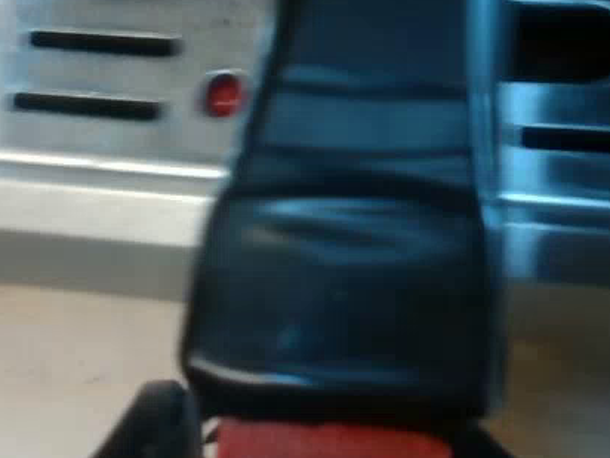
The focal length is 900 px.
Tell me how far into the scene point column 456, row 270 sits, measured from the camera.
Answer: 8.8 centimeters
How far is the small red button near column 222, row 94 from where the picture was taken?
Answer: 19.8 centimeters
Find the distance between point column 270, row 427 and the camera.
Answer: 8.1 centimeters
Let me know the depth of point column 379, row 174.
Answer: 9.4 centimeters
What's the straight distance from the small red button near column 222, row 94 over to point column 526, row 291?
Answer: 7.7 centimeters
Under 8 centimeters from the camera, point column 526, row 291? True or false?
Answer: false
